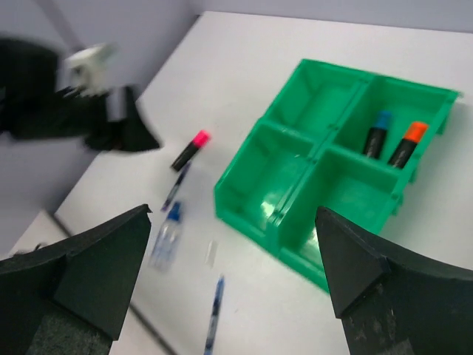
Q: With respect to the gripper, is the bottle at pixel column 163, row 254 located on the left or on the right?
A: Left.
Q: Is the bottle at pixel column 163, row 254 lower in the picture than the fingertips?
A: Yes.
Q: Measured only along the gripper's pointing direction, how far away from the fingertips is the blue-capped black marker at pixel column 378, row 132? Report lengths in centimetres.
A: Approx. 26.1 cm.
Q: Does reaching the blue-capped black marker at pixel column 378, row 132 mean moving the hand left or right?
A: Right.
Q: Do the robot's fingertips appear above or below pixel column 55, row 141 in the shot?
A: Below.
